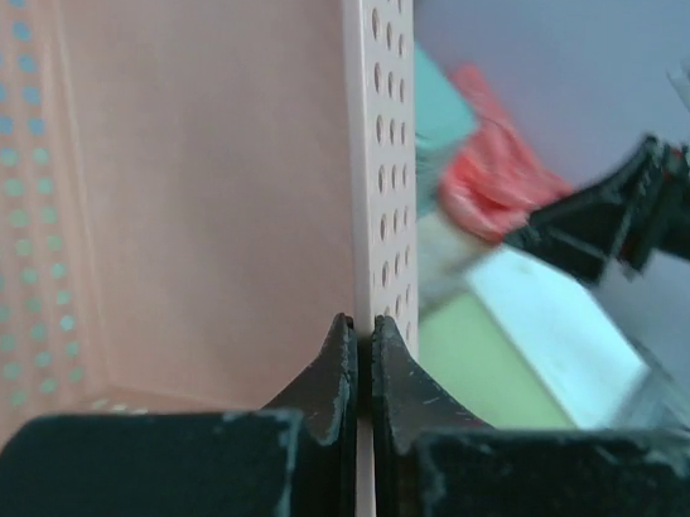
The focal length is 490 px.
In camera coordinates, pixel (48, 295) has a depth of 24.1 cm.
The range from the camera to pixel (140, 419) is 3.4 cm.
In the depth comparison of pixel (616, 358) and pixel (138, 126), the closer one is pixel (138, 126).
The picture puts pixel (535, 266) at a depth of 71.9 cm.
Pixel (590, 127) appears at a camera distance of 76.4 cm.
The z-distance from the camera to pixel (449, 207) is 78.8 cm.
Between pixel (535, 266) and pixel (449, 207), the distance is 16.3 cm.
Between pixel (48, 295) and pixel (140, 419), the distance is 24.4 cm.
